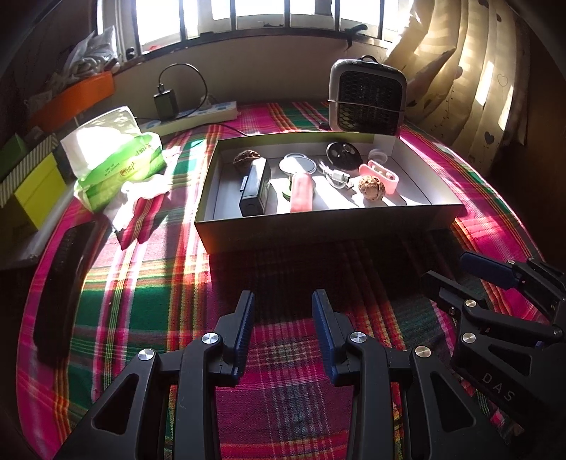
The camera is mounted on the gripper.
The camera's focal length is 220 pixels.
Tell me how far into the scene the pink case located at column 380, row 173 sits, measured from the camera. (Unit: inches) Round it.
8 inches
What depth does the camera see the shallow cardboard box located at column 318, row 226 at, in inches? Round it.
6 inches
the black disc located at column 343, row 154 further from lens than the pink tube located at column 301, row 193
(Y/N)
Y
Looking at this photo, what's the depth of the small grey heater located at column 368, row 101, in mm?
247 millimeters
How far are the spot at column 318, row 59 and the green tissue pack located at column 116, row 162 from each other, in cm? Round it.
54 centimeters
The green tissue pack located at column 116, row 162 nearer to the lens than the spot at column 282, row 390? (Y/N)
N
